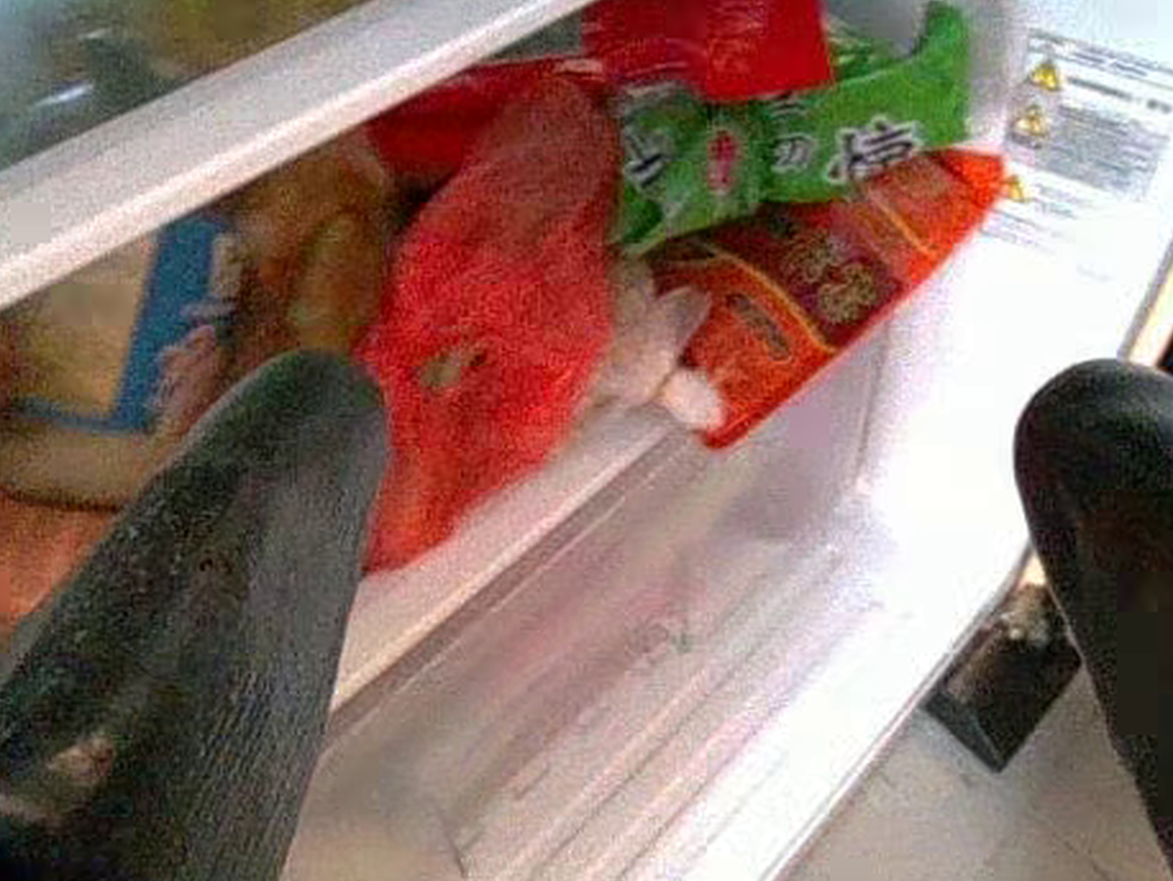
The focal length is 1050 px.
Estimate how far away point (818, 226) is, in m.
0.485
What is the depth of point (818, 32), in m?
0.432
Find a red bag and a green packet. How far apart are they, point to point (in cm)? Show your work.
Red bag: pixel (485, 341), depth: about 38.7 cm
Green packet: pixel (703, 162), depth: about 44.1 cm
Gap across the image: about 11.4 cm
Depth gap = 44.1 - 38.7 = 5.4 cm
Straight-line distance = sqrt(gap across the image^2 + depth gap^2) = sqrt(11.4^2 + 5.4^2) = 12.6 cm
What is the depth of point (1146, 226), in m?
0.491
